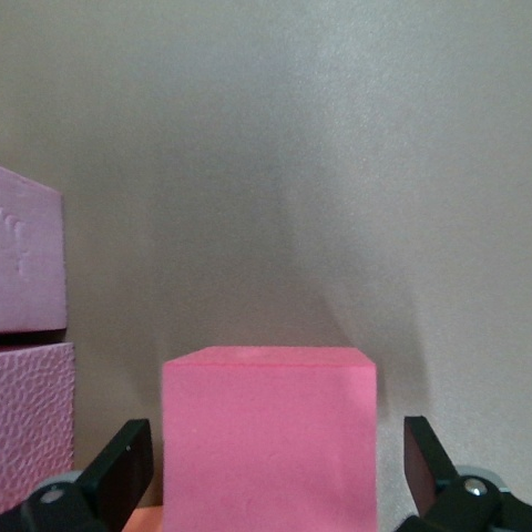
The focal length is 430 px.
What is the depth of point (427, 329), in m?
0.179
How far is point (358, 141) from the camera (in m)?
0.188
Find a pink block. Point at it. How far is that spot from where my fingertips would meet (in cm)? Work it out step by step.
Where the fingertips would meet: at (279, 424), depth ≈ 16.4 cm
Pink block: at (272, 426), depth ≈ 11.9 cm
Forward = object depth - fingertip depth = 11.9 - 16.4 = -4.5 cm
Right of the fingertips ≈ 0.1 cm
Down from the fingertips ≈ -1.6 cm
Straight-line distance = √(forward² + right² + down²) = √((-4.5)² + 0.1² + (-1.6)²) = 4.8 cm
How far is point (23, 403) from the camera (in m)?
0.147
